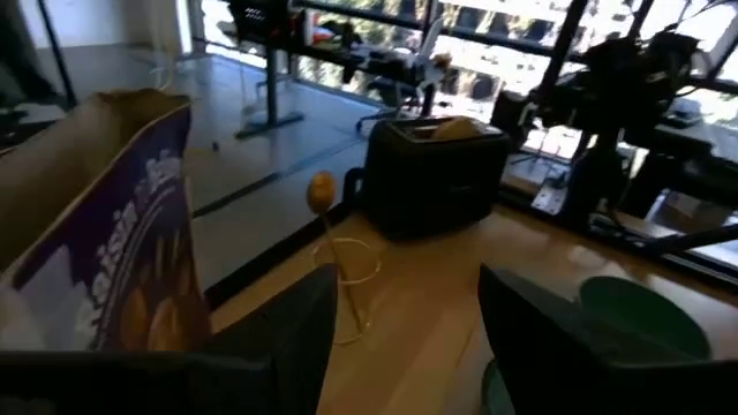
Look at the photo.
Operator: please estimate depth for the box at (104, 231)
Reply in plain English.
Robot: The depth of the box at (104, 231) is 6 inches.
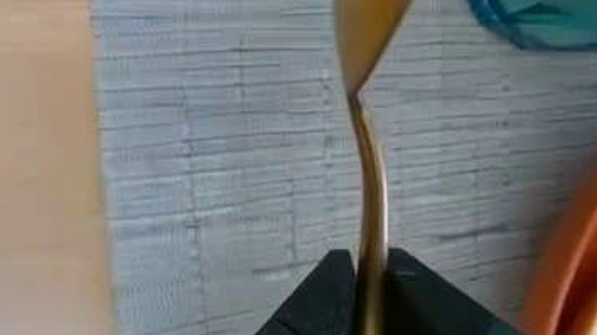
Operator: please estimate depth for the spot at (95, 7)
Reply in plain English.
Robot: The depth of the spot at (95, 7) is 5 inches.
